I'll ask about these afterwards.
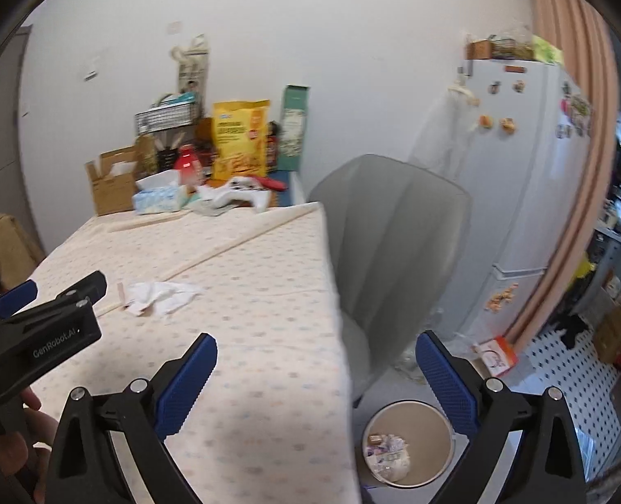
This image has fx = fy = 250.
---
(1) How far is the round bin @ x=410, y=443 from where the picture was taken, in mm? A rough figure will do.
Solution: about 571 mm
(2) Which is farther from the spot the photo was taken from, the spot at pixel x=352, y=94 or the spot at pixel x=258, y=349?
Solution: the spot at pixel x=352, y=94
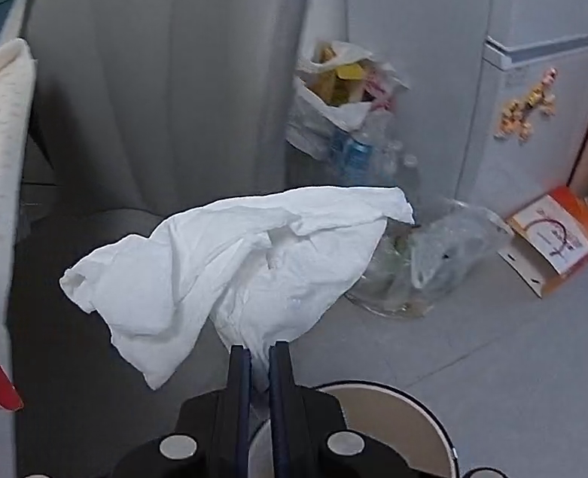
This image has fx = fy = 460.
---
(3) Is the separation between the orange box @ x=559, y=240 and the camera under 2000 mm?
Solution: yes
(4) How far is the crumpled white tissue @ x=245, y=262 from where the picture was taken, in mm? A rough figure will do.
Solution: about 149 mm
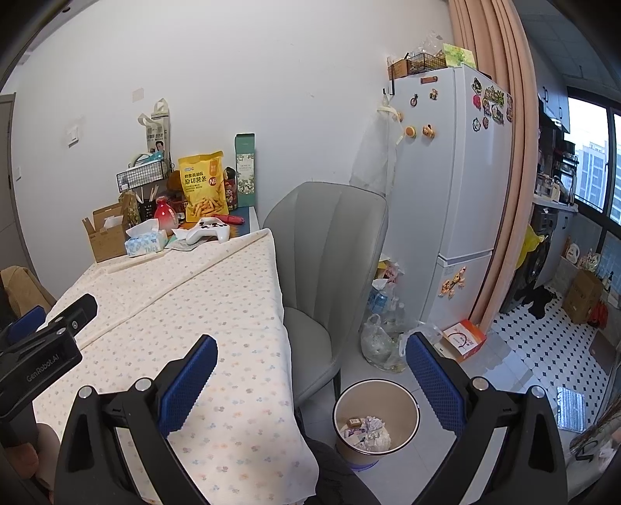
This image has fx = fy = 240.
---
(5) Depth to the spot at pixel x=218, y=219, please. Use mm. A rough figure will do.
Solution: about 807 mm
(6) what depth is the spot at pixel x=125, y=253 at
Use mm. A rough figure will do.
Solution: about 659 mm
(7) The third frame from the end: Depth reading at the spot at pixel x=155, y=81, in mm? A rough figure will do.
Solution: about 731 mm
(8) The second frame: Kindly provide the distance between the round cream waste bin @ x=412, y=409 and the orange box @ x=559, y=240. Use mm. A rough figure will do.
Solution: about 779 mm
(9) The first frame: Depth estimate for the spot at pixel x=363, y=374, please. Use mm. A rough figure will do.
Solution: about 577 mm
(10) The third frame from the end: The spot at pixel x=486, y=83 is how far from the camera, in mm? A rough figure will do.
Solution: about 689 mm
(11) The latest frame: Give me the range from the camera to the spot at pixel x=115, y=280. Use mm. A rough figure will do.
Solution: about 520 mm
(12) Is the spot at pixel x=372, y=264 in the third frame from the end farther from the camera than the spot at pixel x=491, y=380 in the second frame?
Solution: no
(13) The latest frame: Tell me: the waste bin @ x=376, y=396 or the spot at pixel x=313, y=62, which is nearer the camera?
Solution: the waste bin @ x=376, y=396
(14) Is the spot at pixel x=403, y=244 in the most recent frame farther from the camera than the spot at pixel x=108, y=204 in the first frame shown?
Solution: yes
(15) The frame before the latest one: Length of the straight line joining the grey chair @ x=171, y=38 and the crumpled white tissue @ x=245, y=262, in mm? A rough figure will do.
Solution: about 449 mm
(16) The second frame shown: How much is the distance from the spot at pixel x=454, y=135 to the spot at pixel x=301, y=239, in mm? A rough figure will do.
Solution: about 891 mm
